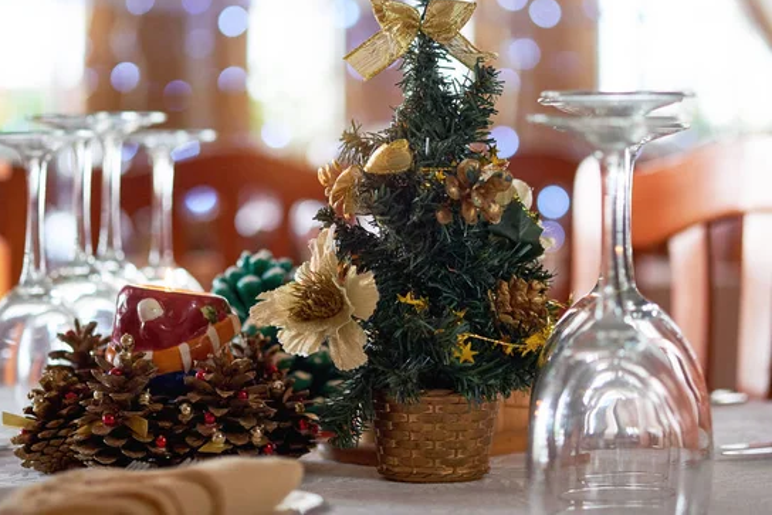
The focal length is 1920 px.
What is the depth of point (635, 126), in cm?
89.3
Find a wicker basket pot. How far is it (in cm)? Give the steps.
Location: (433, 437)
Edges: (376, 439), (491, 436)
Span in the image = sqrt((491 - 376)^2 + (439 - 436)^2) = 115 px
True span ≈ 6.1 cm
Depth = focal length * true span / span in the image = 1920 * 6.1 / 115 = 101.8 cm
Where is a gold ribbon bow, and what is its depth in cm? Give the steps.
Location: (409, 27)
Edges: (344, 57), (469, 19)
Span in the image = sqrt((469 - 344)^2 + (57 - 19)^2) = 131 px
True span ≈ 7.1 cm
Depth = focal length * true span / span in the image = 1920 * 7.1 / 131 = 104.1 cm
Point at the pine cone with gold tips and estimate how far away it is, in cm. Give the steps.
Location: (117, 410)
Edges: (104, 464), (132, 338)
Span in the image = sqrt((132 - 104)^2 + (464 - 338)^2) = 129 px
True span ≈ 6.9 cm
Depth = focal length * true span / span in the image = 1920 * 6.9 / 129 = 102.7 cm
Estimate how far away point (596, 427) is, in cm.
93.2
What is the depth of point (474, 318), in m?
1.022
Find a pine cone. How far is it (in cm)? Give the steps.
Location: (240, 407)
Edges: (158, 423), (307, 395)
Span in the image = sqrt((307 - 158)^2 + (423 - 395)^2) = 152 px
True span ≈ 8.2 cm
Depth = focal length * true span / span in the image = 1920 * 8.2 / 152 = 103.6 cm
